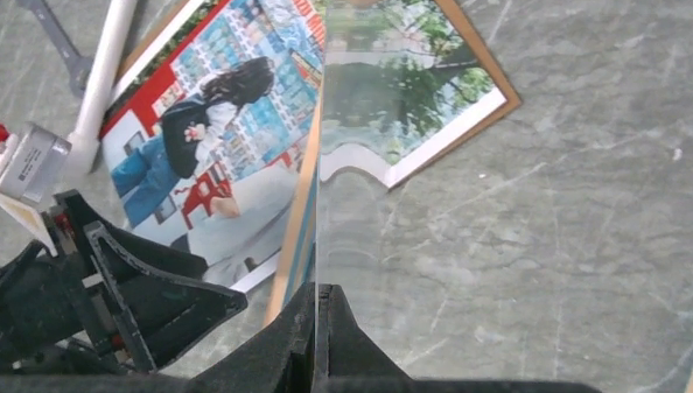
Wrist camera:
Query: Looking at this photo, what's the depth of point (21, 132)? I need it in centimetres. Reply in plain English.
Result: It's 28.6 cm away.
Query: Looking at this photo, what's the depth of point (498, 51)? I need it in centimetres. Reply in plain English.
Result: It's 40.1 cm away.
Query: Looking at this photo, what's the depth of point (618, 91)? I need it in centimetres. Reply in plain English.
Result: It's 36.1 cm away.
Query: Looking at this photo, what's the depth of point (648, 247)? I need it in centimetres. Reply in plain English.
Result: It's 34.5 cm away.
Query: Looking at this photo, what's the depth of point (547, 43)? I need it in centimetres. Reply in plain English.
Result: It's 38.5 cm away.
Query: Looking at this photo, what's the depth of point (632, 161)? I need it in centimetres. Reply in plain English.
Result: It's 35.3 cm away.
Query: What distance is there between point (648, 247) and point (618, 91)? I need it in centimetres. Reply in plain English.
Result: My estimate is 11.1 cm.
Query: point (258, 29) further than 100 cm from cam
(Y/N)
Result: N.
